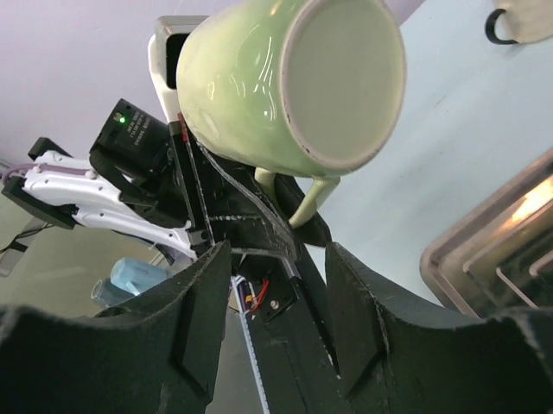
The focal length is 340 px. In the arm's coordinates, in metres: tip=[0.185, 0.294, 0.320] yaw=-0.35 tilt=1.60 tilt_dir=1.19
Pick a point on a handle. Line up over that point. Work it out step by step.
Handle: at (321, 189)
Spot straight below the gripper: (480, 384)
Gap right in the picture ≈ 0.018 m (measured parallel to the ground, though from here the point appears left of the landing spot)
Gap up in the picture ≈ 0.036 m
Picture right, in the arm's axes = (cos(yaw), sin(yaw)) = (cos(-0.35), sin(-0.35)) = (0.939, -0.343)
Picture up, in the arm's axes = (-sin(yaw), cos(yaw)) = (0.343, 0.939)
Move = gap right * picture right + gap up * picture up = 0.018 * (0.939, -0.343) + 0.036 * (0.343, 0.939) = (0.029, 0.028) m
Target = tip + move = (0.185, 0.294) + (0.029, 0.028) = (0.214, 0.322) m
Length of the move = sqrt(0.029^2 + 0.028^2) = 0.040 m
Lined up already (within 0.02 m)? 0.040 >= 0.02, so no
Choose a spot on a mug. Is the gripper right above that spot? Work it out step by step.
Mug: at (290, 85)
Spot straight below the gripper: (480, 384)
Gap right in the picture ≈ 0.043 m (measured parallel to the ground, though from here the point appears left of the landing spot)
Gap up in the picture ≈ 0.027 m
Picture right, in the arm's axes = (cos(yaw), sin(yaw)) = (cos(-0.35), sin(-0.35)) = (0.939, -0.343)
Picture up, in the arm's axes = (-sin(yaw), cos(yaw)) = (0.343, 0.939)
Move = gap right * picture right + gap up * picture up = 0.043 * (0.939, -0.343) + 0.027 * (0.343, 0.939) = (0.050, 0.011) m
Target = tip + move = (0.185, 0.294) + (0.050, 0.011) = (0.235, 0.305) m
Length of the move = sqrt(0.050^2 + 0.011^2) = 0.051 m
Lined up (within 0.02 m)? 0.051 >= 0.02, so no
